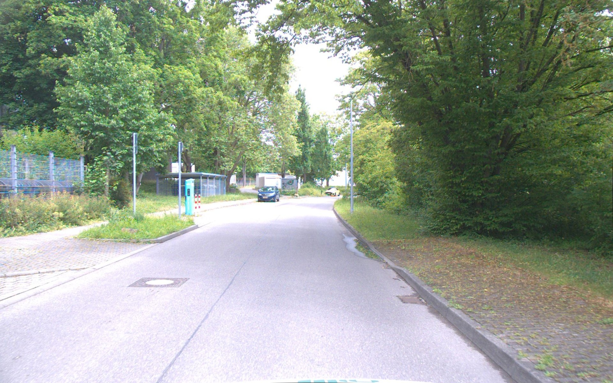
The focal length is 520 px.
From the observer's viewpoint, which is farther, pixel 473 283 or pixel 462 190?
pixel 462 190

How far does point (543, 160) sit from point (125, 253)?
9814 mm

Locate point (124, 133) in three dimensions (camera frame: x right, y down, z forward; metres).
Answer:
(-8.00, -2.22, 22.01)

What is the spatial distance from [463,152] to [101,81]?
16.1 metres

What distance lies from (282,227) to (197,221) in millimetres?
4366

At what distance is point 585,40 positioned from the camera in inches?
270

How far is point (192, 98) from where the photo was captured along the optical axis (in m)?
35.4

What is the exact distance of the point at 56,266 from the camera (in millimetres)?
9426

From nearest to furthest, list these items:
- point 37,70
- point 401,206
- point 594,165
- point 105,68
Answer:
point 594,165 < point 105,68 < point 401,206 < point 37,70

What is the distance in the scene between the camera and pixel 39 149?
72.5 feet

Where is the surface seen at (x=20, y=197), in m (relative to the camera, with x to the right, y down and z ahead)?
(-8.06, 0.23, 14.29)

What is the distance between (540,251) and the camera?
36.1 feet

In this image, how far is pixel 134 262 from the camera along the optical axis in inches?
405

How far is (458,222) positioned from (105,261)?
9176mm

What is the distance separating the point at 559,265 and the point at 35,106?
118ft

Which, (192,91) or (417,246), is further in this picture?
(192,91)

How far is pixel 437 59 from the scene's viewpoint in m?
10.3

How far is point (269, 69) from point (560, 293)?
10.5 m

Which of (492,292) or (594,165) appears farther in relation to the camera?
(594,165)

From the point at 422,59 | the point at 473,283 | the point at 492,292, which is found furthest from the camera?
the point at 422,59

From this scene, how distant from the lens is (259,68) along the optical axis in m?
14.8

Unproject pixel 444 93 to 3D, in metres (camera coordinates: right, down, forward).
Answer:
(3.56, -2.44, 13.80)

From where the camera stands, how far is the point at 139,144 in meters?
22.8
